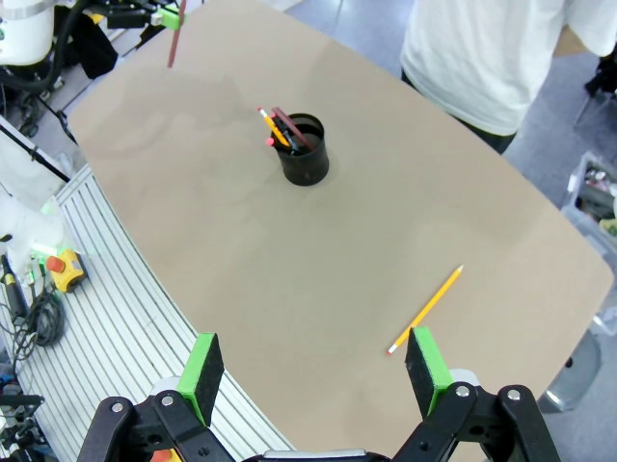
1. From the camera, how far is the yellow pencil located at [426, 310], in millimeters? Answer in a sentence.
Relative to the camera, the yellow pencil located at [426, 310] sits at a depth of 504mm.
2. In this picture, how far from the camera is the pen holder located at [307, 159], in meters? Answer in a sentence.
Looking through the camera, the pen holder located at [307, 159] is about 0.515m away.
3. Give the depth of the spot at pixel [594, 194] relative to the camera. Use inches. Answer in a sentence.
The spot at pixel [594, 194] lies at roughly 46.2in from the camera.
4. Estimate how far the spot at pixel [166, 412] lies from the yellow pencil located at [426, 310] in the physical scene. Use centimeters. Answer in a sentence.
The direct distance between the yellow pencil located at [426, 310] and the spot at pixel [166, 412] works out to 47.2cm.
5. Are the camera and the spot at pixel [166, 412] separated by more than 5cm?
yes
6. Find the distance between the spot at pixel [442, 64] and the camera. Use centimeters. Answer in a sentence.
The z-distance from the camera to the spot at pixel [442, 64] is 65.0cm.
